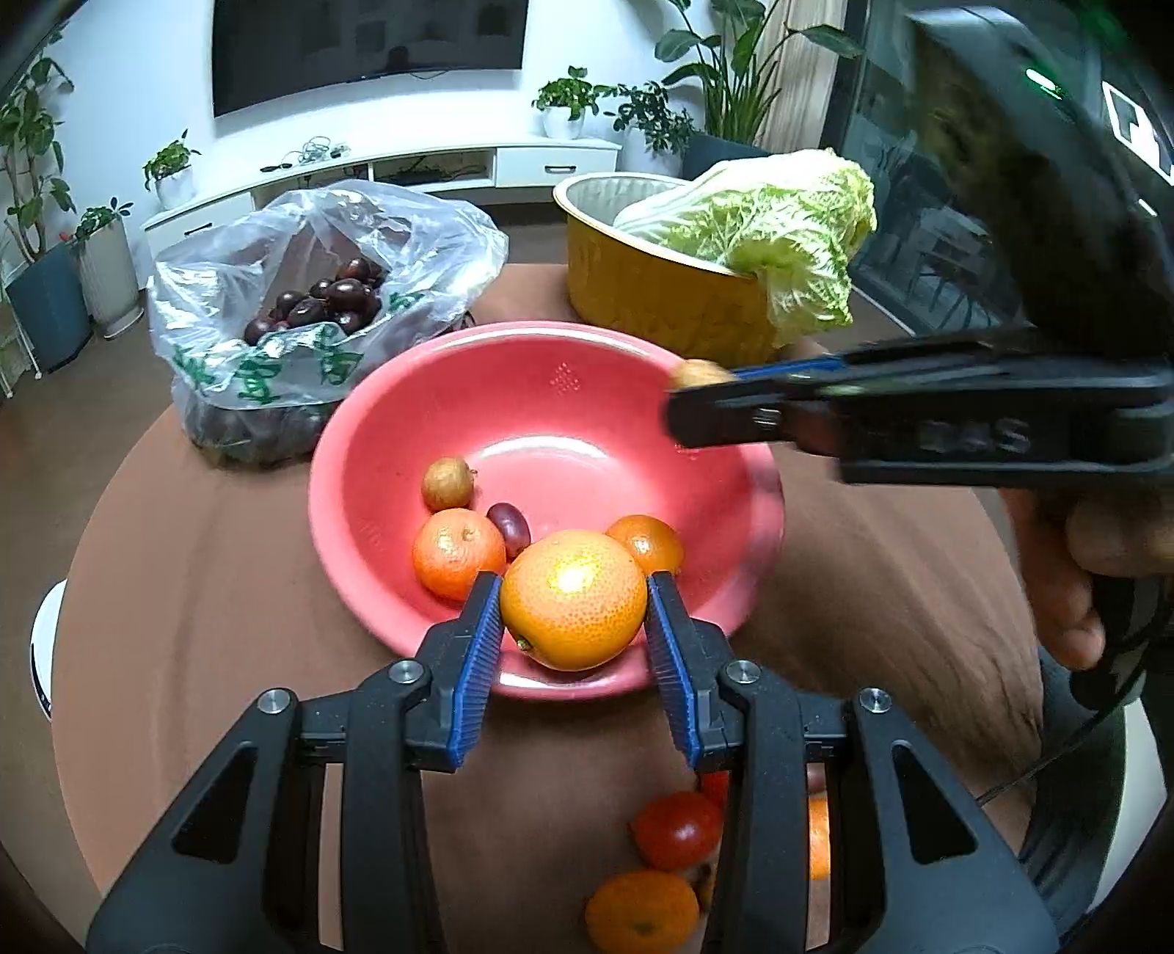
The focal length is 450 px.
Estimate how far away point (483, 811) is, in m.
0.13
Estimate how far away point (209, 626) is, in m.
0.16
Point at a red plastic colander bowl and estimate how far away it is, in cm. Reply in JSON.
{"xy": [552, 412], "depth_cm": 25.9}
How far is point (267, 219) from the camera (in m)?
0.25
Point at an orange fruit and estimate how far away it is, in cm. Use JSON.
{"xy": [572, 591], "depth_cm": 10.4}
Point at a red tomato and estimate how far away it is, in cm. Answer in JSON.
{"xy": [679, 829], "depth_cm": 11.3}
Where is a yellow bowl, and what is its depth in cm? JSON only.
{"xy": [690, 306], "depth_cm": 28.7}
